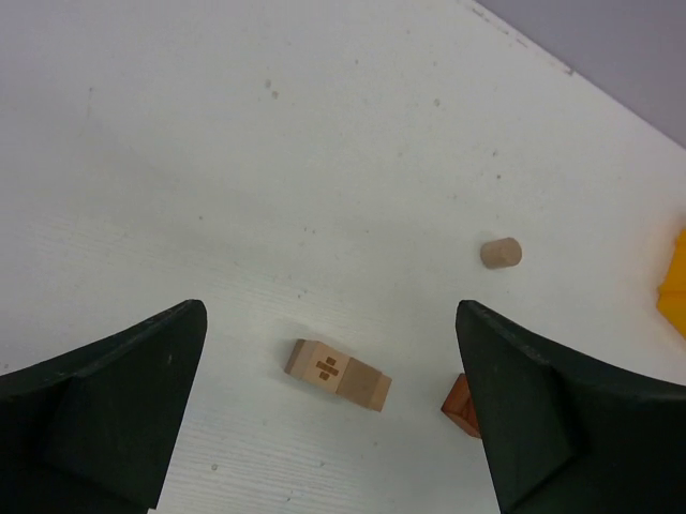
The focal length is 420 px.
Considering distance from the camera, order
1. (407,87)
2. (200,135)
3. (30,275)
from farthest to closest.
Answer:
(407,87), (200,135), (30,275)

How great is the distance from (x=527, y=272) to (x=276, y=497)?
346 millimetres

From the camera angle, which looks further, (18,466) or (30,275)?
(30,275)

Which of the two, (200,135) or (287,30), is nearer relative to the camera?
(200,135)

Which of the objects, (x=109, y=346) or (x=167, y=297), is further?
(x=167, y=297)

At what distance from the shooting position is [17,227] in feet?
0.92

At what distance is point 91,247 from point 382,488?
0.30m

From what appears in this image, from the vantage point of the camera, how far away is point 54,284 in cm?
28.3

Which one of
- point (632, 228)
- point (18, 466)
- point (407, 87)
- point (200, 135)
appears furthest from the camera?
point (632, 228)

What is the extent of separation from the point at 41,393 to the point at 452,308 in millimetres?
386

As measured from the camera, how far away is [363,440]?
0.36 meters

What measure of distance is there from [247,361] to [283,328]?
3.9 cm

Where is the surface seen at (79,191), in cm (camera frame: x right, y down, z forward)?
(-19.4, -5.0, 29.7)

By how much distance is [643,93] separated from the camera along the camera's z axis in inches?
22.51

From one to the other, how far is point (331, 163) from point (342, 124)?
4.3 centimetres

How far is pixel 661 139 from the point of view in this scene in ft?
2.07

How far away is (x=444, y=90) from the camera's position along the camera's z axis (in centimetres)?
46.1

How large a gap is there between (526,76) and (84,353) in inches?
22.48

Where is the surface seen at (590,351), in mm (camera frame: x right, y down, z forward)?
(290, 110, 499)

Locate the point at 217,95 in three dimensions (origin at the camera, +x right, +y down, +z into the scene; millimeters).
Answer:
(-112, -139, 352)

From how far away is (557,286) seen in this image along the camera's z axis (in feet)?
1.61

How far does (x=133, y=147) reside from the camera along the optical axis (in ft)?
1.04

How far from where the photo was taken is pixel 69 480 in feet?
0.26
